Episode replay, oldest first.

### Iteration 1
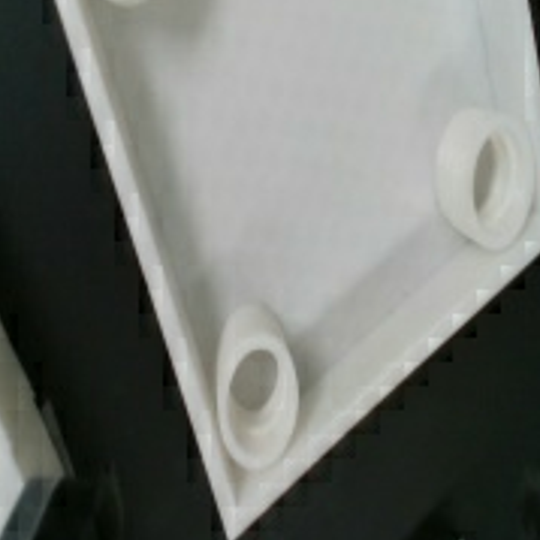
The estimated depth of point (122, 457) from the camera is 22 centimetres.

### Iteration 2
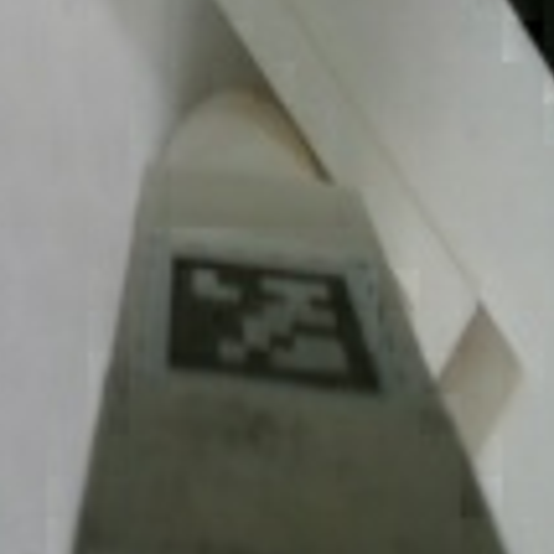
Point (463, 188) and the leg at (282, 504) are 7 centimetres apart.
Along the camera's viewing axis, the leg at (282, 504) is 6 centimetres out.
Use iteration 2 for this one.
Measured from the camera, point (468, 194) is 12 centimetres away.
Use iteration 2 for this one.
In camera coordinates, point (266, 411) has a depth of 7 centimetres.
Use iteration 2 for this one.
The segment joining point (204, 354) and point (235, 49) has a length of 7 centimetres.
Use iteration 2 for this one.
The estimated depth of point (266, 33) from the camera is 12 centimetres.
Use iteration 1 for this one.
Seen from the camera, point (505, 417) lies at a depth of 25 centimetres.
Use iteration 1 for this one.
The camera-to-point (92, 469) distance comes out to 21 centimetres.
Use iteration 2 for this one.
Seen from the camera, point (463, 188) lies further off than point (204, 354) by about 4 centimetres.
